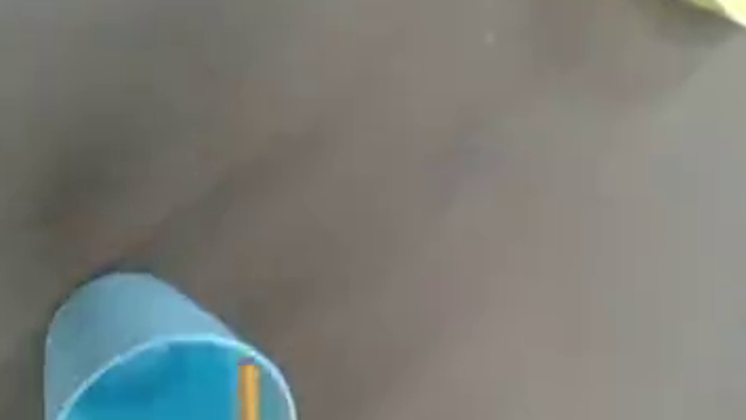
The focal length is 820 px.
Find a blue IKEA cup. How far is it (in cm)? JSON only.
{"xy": [167, 414], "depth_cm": 30.4}
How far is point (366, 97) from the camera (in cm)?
30.8
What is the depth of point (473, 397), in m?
0.383
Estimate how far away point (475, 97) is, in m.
0.324
